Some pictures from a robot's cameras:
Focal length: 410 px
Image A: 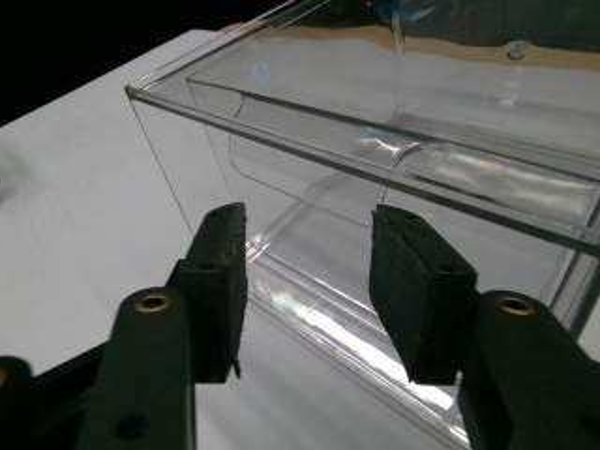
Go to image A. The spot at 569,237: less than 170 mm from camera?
yes
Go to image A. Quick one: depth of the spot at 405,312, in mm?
83 mm
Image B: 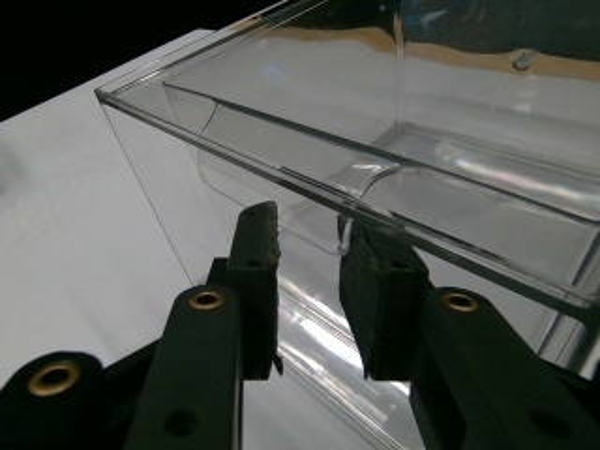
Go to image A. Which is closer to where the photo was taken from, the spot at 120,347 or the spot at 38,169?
the spot at 120,347
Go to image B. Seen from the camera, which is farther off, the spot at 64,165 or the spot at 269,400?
the spot at 64,165
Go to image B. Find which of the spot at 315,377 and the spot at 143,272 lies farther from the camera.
the spot at 143,272
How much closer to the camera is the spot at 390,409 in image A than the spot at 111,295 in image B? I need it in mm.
61 mm
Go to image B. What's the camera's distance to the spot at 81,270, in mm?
242 mm
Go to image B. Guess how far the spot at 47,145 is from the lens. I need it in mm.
381 mm
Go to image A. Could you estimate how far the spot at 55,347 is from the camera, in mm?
210 mm
